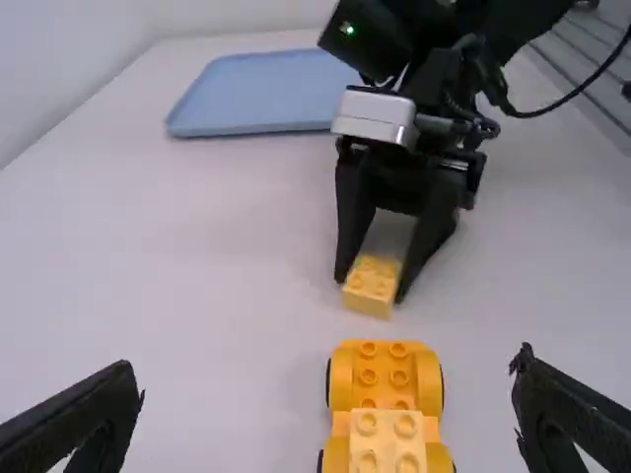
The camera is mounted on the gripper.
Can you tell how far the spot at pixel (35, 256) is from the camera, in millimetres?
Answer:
About 326mm.
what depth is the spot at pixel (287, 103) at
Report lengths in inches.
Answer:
About 20.0in.
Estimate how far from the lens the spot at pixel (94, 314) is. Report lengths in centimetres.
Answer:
About 27.4cm.
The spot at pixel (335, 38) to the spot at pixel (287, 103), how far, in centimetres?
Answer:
About 24.6cm.
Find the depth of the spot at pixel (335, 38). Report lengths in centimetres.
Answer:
About 27.1cm.
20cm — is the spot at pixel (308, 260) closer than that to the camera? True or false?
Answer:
False.
